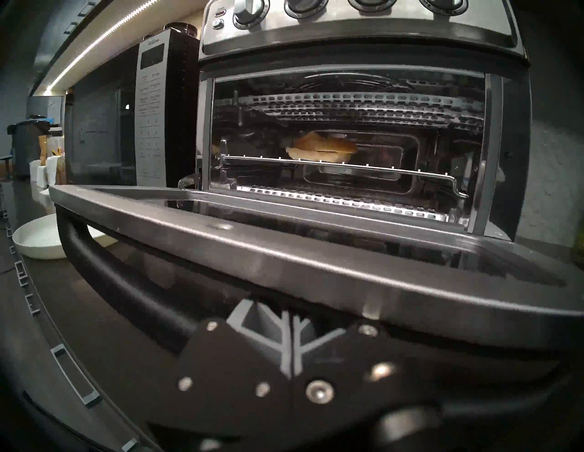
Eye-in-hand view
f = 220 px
the bagel at <322, 149> depth from viewpoint (m) = 0.32
pixel <110, 363> or pixel <476, 160> nearer camera = pixel <110, 363>
depth reading for pixel <476, 156> (m) = 0.19
farther from camera (pixel <426, 278> vs pixel <133, 90>) = pixel <133, 90>
pixel <310, 256> camera depth (m) = 0.09
camera range to pixel <123, 401> (m) = 0.09
est. distance the bagel at <322, 149> to pixel <123, 401> (m) = 0.33
